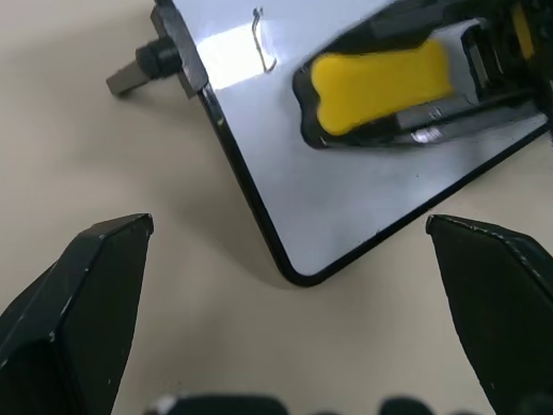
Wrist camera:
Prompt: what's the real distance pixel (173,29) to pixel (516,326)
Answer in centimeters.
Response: I'd say 11.6 centimeters.

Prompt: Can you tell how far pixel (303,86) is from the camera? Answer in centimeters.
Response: 15.4 centimeters.

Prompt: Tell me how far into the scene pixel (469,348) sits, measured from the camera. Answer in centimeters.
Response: Depth: 8.9 centimeters.

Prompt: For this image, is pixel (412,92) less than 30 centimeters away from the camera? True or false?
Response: true

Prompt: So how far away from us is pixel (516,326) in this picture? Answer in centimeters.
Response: It's about 7.4 centimeters away.

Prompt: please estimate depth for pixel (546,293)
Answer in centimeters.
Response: Around 6.8 centimeters.

